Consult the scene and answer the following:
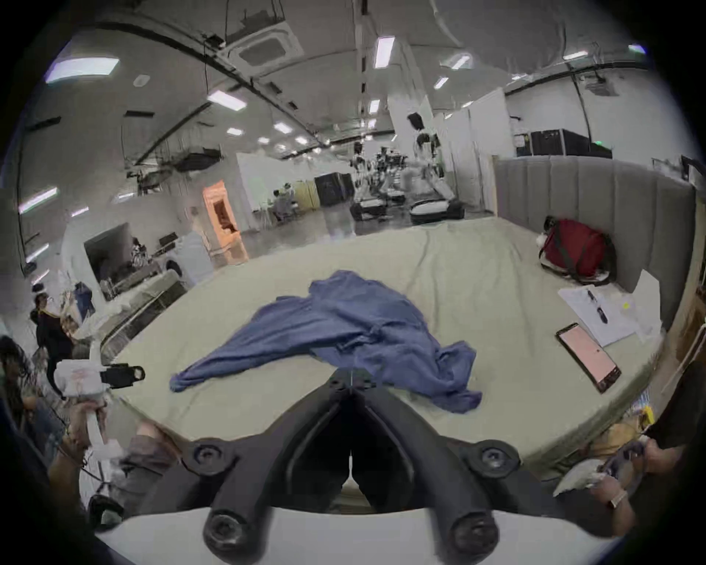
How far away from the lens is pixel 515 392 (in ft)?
0.733

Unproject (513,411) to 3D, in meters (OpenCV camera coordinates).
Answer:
(0.227, 0.183, 0.200)

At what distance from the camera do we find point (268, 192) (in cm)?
716.6

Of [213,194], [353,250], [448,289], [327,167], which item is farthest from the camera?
[327,167]

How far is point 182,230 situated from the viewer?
593.4 cm

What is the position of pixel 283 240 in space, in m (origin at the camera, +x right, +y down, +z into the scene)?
(-1.513, -0.922, 4.313)

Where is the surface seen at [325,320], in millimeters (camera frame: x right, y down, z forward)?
(-63, 86, 464)

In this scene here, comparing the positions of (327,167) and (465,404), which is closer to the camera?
(465,404)

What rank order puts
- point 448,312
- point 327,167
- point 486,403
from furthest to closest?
point 327,167, point 448,312, point 486,403

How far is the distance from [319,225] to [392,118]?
3767 millimetres

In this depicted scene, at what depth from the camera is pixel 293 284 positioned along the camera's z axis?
76.7cm

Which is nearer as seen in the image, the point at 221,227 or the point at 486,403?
the point at 486,403

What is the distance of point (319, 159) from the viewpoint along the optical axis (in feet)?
23.797

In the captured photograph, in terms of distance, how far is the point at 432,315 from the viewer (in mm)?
439

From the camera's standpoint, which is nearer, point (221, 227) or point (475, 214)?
point (475, 214)

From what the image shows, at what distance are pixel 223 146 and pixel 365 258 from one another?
8.710 metres

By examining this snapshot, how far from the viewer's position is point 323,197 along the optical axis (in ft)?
25.778

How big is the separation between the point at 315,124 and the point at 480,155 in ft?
23.969

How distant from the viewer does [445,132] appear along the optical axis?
3.220 metres

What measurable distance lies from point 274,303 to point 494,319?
1.897 feet

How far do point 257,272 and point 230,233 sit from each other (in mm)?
7391

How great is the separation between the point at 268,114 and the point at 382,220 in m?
6.555

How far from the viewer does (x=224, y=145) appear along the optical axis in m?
5.842
